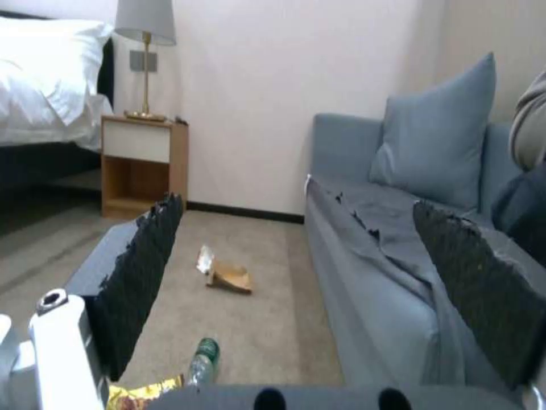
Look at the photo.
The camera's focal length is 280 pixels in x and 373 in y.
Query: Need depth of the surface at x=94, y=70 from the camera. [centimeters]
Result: Around 162 centimetres.
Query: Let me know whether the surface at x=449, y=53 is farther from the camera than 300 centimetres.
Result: No.
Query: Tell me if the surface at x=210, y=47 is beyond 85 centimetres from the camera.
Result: Yes.
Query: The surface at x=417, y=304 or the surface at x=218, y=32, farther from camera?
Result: The surface at x=218, y=32.
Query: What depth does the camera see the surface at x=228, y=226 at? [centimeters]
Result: Around 172 centimetres.
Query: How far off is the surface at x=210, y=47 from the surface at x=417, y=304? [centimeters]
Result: Around 175 centimetres.
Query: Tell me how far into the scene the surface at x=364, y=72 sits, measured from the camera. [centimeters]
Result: Around 181 centimetres.
